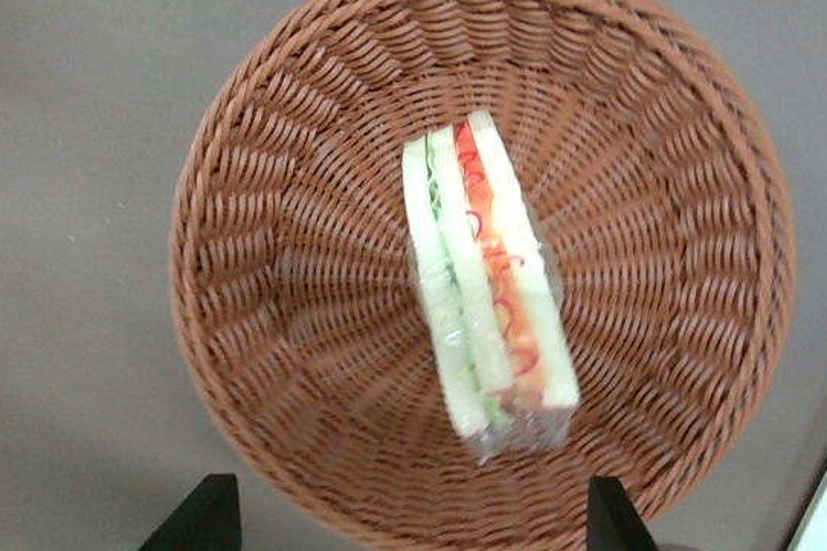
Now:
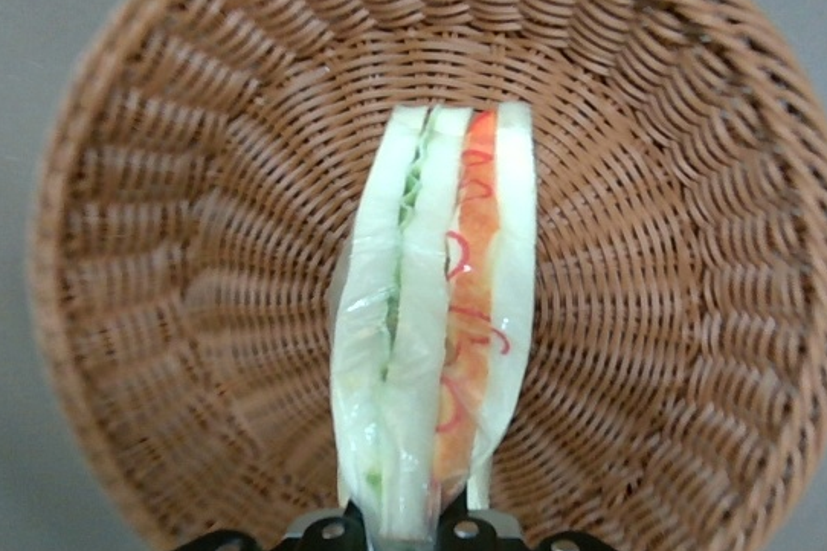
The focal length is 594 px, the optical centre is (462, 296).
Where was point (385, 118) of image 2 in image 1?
[398, 153]
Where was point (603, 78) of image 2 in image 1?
[545, 69]
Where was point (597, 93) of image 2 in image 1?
[545, 82]
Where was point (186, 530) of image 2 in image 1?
[352, 507]
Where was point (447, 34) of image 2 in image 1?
[422, 77]
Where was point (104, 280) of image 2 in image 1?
[233, 341]
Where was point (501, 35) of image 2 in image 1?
[461, 65]
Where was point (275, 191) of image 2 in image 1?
[334, 234]
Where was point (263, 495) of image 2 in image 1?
[397, 468]
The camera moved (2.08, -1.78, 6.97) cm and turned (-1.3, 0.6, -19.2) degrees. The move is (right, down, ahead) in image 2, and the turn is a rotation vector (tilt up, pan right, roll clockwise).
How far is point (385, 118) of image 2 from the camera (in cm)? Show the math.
In image 1: (398, 153)
Lens distortion: small
Corrected for the turn = (398, 153) rotated by (1.3, -0.6, 19.2) degrees = (445, 125)
Parallax in x = 445 − 385 = 60 px
Pixels from centre = 445 − 462 = -17 px
Depth = (focal length × move right − pixels from centre × move ahead) / parallax = (594 × 2.08 − (-17) × 6.97) / 60 = (1235.52 − (-118.49)) / 60 = 1354.01 / 60 = 22.6 cm
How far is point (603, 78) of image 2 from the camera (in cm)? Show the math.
In image 1: (545, 69)
Lens distortion: small
Corrected for the turn = (545, 69) rotated by (1.3, -0.6, 19.2) degrees = (612, 93)
Parallax in y = 93 − 78 = 15 px
Pixels from centre = 93 − 296 = -203 px
Depth = (focal length × move down − pixels from centre × move ahead) / parallax = (594 × (-1.78) − (-203) × 6.97) / 15 = (-1057.32 − (-1414.91)) / 15 = 357.59 / 15 = 23.8 cm
